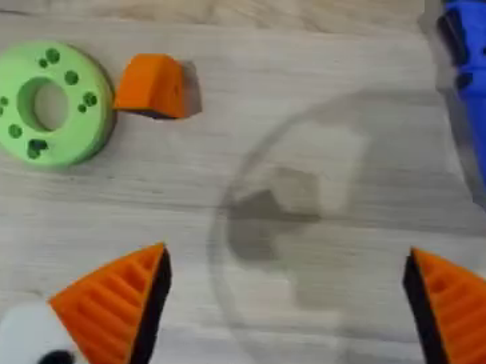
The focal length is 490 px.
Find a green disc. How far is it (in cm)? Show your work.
Pixel: (36, 64)
Endpoints: (48, 42), (48, 166)
Size in pixels = 166 - 42 = 124 px
Physical size: about 8.6 cm
Depth = focal length * physical size / size in pixels = 490 * 8.6 / 124 = 34.0 cm
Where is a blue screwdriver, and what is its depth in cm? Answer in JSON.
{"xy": [485, 32], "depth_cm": 30.8}
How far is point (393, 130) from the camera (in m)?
0.358
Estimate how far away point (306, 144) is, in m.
0.363
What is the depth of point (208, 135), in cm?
36.5
